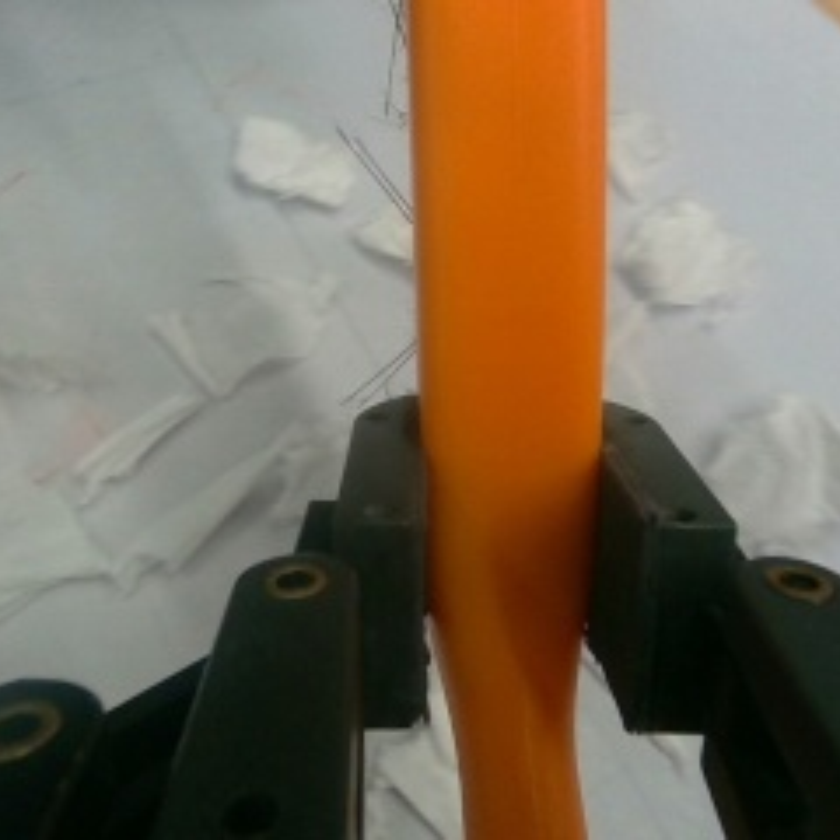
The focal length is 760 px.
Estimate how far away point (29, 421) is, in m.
0.23
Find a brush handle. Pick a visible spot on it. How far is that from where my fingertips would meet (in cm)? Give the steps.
Where the fingertips would meet: at (492, 463), depth: about 11.2 cm
Brush handle: at (509, 330), depth: about 8.6 cm
Ahead = object depth - fingertip depth = 8.6 - 11.2 = -2.6 cm
Right of the fingertips: about 0.0 cm
Down from the fingertips: about -1.6 cm
Distance = sqrt(ahead^2 + right^2 + down^2) = sqrt((-2.6)^2 + 0.0^2 + (-1.6)^2) = 3.1 cm
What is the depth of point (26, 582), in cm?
20.1
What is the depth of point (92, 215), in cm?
26.5
